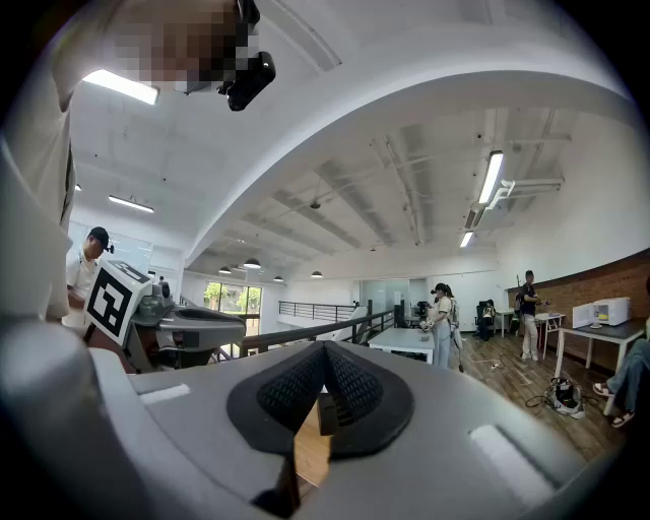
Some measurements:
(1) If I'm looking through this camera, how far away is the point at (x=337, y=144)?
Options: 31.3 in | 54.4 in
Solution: 31.3 in
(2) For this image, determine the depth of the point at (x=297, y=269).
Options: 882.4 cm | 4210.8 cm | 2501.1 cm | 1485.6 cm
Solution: 882.4 cm
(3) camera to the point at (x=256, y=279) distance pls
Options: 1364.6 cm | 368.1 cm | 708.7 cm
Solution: 708.7 cm
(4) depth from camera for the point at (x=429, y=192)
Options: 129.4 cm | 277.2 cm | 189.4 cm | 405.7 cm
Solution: 277.2 cm
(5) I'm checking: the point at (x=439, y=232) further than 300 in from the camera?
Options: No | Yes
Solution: No
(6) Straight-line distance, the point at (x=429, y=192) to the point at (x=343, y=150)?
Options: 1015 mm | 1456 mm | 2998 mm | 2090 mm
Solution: 2998 mm
